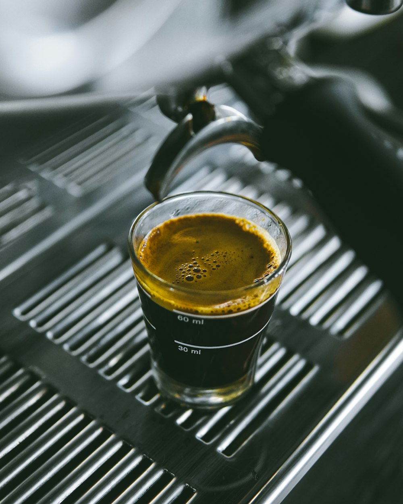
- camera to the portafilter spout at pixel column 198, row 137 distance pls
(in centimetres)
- Close to 30.7 cm.
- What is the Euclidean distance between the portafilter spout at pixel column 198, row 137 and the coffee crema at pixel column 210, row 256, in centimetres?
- I'd say 4.9 cm.
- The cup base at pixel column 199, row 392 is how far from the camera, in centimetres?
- It's about 33.5 cm away.
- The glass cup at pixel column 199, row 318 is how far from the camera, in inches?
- Roughly 12.0 in.
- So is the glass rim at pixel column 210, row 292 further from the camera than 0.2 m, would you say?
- Yes
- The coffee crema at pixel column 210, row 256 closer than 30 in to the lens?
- Yes
